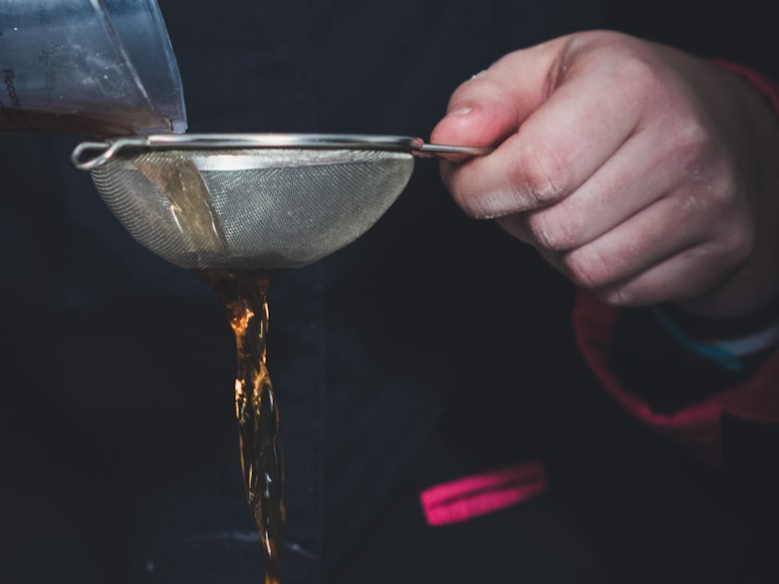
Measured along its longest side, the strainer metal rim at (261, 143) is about 11.2 cm.
